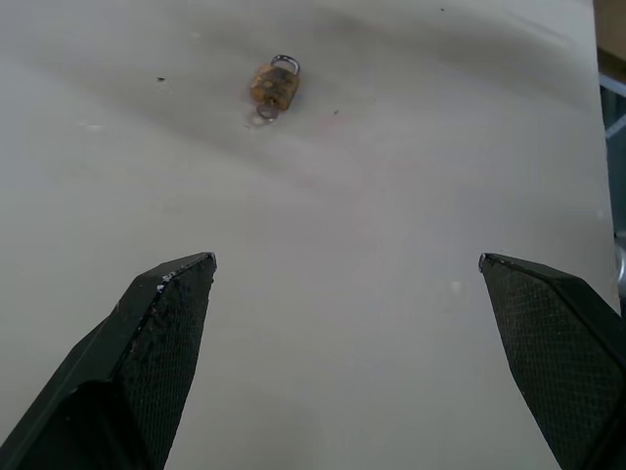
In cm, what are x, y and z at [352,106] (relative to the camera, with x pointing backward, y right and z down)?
(-23.5, 2.4, -8.0)

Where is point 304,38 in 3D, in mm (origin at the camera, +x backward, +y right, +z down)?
(-257, -6, -134)

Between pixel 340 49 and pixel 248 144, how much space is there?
111 mm

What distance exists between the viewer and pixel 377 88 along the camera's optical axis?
0.816 ft

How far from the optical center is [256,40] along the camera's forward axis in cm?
24.5

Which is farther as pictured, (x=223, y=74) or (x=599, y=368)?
(x=223, y=74)

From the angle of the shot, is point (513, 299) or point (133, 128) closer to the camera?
point (513, 299)

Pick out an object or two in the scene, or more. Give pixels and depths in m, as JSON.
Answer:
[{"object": "padlock", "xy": [274, 86], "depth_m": 0.214}]

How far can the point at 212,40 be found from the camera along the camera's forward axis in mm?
236

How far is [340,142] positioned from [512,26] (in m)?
0.244

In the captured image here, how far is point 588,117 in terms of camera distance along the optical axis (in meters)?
0.297

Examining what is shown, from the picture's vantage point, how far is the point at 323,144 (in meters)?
0.214

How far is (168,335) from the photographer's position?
71 mm

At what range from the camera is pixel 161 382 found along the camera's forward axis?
0.224ft

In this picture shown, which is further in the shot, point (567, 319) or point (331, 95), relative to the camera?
point (331, 95)

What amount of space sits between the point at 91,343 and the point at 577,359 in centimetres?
8.1

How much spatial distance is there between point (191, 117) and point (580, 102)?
30.1cm

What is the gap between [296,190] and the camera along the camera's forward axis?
0.195 meters
